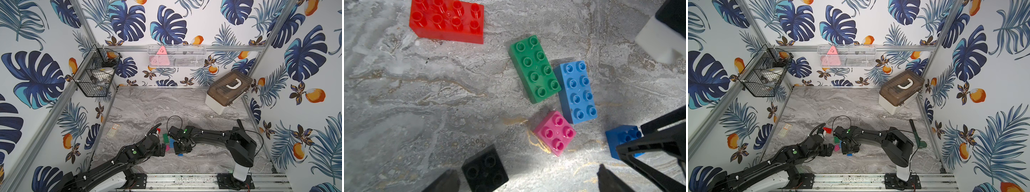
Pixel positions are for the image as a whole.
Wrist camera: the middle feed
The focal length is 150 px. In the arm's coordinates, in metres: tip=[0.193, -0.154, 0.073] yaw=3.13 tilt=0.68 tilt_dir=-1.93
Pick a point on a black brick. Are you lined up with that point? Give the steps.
Black brick: pixel (484, 173)
Going straight down, the gripper lands at: (512, 156)
Error right in the image ≈ -0.027 m
Error up in the image ≈ -0.008 m
Image right, in the arm's axes = (cos(yaw), sin(yaw)) = (cos(3.13), sin(3.13)) = (-1.000, 0.012)
Image up, in the arm's axes = (-sin(yaw), cos(yaw)) = (-0.012, -1.000)
Move = error right * image right + error up * image up = -0.027 * (-1.000, 0.012) + (-0.008) * (-0.012, -1.000) = (0.027, 0.008) m
New position = tip + move = (0.193, -0.154) + (0.027, 0.008) = (0.220, -0.146) m
Length of the move = sqrt(0.027^2 + 0.008^2) = 0.028 m
Lined up (within 0.02 m)? 0.028 >= 0.02, so no
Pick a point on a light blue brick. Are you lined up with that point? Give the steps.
Light blue brick: pixel (577, 91)
Going straight down, the gripper lands at: (512, 156)
Error right in the image ≈ 0.069 m
Error up in the image ≈ 0.064 m
Image right, in the arm's axes = (cos(yaw), sin(yaw)) = (cos(3.13), sin(3.13)) = (-1.000, 0.012)
Image up, in the arm's axes = (-sin(yaw), cos(yaw)) = (-0.012, -1.000)
Move = error right * image right + error up * image up = 0.069 * (-1.000, 0.012) + 0.064 * (-0.012, -1.000) = (-0.070, -0.063) m
New position = tip + move = (0.193, -0.154) + (-0.070, -0.063) = (0.123, -0.217) m
Length of the move = sqrt((-0.070)^2 + (-0.063)^2) = 0.094 m
Lined up (within 0.02 m)? 0.094 >= 0.02, so no
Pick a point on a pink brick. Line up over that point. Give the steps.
Pink brick: pixel (555, 133)
Going straight down, the gripper lands at: (512, 156)
Error right in the image ≈ 0.041 m
Error up in the image ≈ 0.022 m
Image right, in the arm's axes = (cos(yaw), sin(yaw)) = (cos(3.13), sin(3.13)) = (-1.000, 0.012)
Image up, in the arm's axes = (-sin(yaw), cos(yaw)) = (-0.012, -1.000)
Move = error right * image right + error up * image up = 0.041 * (-1.000, 0.012) + 0.022 * (-0.012, -1.000) = (-0.041, -0.022) m
New position = tip + move = (0.193, -0.154) + (-0.041, -0.022) = (0.152, -0.176) m
Length of the move = sqrt((-0.041)^2 + (-0.022)^2) = 0.047 m
Lined up before moving (within 0.02 m)? 0.047 >= 0.02, so no
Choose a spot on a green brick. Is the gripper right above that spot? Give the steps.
Green brick: pixel (534, 69)
Going straight down, the gripper lands at: (512, 156)
Error right in the image ≈ 0.019 m
Error up in the image ≈ 0.083 m
Image right, in the arm's axes = (cos(yaw), sin(yaw)) = (cos(3.13), sin(3.13)) = (-1.000, 0.012)
Image up, in the arm's axes = (-sin(yaw), cos(yaw)) = (-0.012, -1.000)
Move = error right * image right + error up * image up = 0.019 * (-1.000, 0.012) + 0.083 * (-0.012, -1.000) = (-0.020, -0.083) m
New position = tip + move = (0.193, -0.154) + (-0.020, -0.083) = (0.173, -0.237) m
Length of the move = sqrt((-0.020)^2 + (-0.083)^2) = 0.085 m
Lined up (within 0.02 m)? 0.085 >= 0.02, so no
